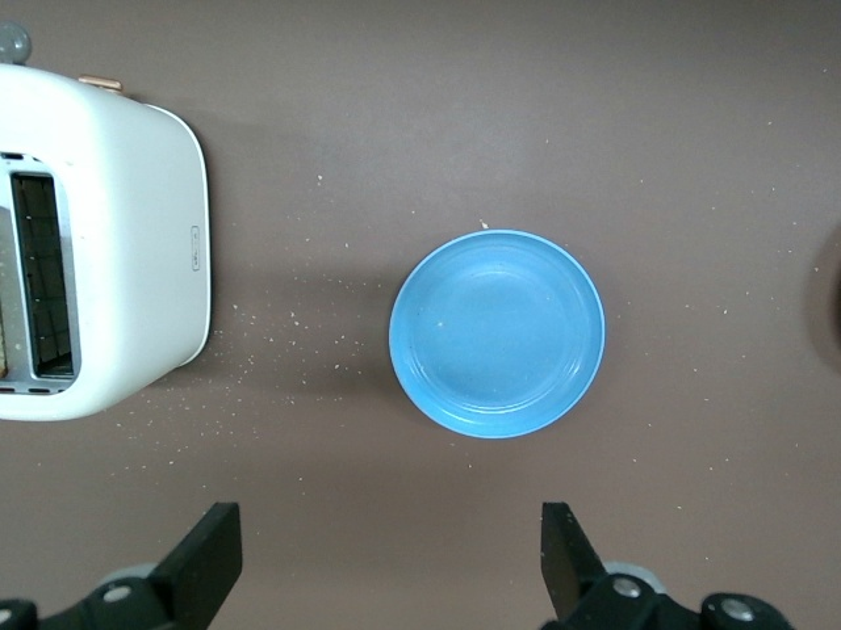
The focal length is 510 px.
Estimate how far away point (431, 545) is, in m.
0.55
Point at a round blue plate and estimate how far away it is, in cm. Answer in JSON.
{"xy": [497, 332], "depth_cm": 48.6}
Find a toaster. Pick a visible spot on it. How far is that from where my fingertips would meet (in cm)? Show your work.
Where the fingertips would meet: at (393, 513), depth ≈ 16.4 cm
Toaster: at (99, 243), depth ≈ 30.8 cm
Ahead = object depth - fingertip depth = 30.8 - 16.4 = 14.4 cm
Right of the fingertips ≈ -18.9 cm
Down from the fingertips ≈ -10.9 cm
Distance = √(ahead² + right² + down²) = √(14.4² + (-18.9)² + (-10.9)²) = 26.1 cm
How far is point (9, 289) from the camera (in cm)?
31.5
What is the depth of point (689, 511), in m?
0.54
